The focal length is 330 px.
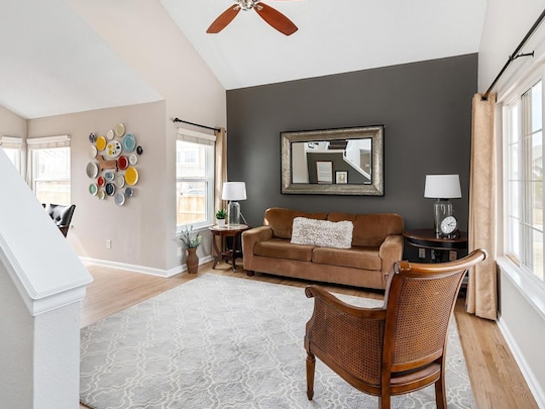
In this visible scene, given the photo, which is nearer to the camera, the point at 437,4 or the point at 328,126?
the point at 437,4

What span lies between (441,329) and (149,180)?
4.01m

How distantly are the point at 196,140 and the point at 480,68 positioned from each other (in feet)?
12.4

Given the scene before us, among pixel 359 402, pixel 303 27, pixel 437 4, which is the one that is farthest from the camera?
pixel 303 27

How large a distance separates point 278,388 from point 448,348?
4.46 feet

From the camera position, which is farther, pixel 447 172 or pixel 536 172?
pixel 447 172

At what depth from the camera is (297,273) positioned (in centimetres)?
414

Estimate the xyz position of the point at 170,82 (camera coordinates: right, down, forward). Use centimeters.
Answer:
(-136, -163, 447)

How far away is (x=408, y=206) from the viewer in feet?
13.9

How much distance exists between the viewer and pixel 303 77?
4.84 metres

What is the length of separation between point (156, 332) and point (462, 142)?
12.8 ft

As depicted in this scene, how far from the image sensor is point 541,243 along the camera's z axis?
2145 mm

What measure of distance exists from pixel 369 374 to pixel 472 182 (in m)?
2.40

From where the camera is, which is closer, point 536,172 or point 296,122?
point 536,172

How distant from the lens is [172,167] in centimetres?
454

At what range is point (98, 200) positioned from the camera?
5.03 meters

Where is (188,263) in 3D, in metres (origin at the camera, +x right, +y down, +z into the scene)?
(-1.16, 0.81, 4.60)

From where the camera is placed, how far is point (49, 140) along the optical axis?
5501mm

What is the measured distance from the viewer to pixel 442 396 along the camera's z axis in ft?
5.17

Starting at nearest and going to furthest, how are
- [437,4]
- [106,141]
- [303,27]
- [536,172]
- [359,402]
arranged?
[359,402]
[536,172]
[437,4]
[303,27]
[106,141]

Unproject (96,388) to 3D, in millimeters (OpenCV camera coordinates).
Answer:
(-1069, 1120, 2045)

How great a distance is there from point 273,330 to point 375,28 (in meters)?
3.57

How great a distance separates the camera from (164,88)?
438 cm
